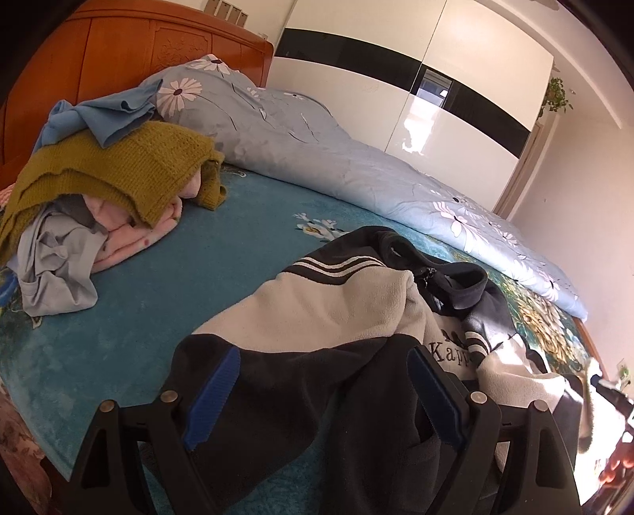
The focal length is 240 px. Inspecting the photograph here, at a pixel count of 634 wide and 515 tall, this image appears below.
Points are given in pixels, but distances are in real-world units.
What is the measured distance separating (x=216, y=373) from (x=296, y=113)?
1.10m

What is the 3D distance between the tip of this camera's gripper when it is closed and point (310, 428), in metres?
0.08

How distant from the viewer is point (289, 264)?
34.4cm

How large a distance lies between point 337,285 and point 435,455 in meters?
0.22

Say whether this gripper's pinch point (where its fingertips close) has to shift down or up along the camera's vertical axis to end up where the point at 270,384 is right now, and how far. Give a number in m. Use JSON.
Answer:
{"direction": "down", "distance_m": 0.044}

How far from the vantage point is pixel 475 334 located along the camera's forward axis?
29.0cm

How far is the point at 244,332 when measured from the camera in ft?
0.71

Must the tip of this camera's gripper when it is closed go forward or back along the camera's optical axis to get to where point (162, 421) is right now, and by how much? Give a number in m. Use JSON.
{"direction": "back", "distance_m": 0.077}

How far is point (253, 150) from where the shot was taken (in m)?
0.55

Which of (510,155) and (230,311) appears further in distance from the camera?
(510,155)

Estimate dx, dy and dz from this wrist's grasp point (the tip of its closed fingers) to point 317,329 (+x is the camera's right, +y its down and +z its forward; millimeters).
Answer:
(-3, 17, 116)

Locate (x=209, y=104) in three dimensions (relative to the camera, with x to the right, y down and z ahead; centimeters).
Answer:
(-32.6, -51.4, 52.3)

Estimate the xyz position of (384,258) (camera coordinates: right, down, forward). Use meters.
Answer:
(0.099, -0.031, 0.367)

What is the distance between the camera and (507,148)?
1.28 meters

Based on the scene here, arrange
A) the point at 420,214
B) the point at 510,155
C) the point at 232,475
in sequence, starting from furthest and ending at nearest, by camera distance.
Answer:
the point at 510,155, the point at 420,214, the point at 232,475

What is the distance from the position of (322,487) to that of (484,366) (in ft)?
0.76

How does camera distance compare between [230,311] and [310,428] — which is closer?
[310,428]

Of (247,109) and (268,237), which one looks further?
(247,109)

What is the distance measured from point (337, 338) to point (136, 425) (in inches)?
7.91

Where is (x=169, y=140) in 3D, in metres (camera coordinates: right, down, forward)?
(-0.210, -0.192, 0.249)

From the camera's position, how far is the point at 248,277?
11.70 inches

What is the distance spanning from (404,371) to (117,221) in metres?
0.36

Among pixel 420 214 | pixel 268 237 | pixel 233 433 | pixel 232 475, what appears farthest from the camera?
pixel 420 214

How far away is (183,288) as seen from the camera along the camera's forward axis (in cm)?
24.7

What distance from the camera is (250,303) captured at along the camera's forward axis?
0.825 feet

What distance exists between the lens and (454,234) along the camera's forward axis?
56.9 centimetres

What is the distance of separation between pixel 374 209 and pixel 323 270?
1.078ft
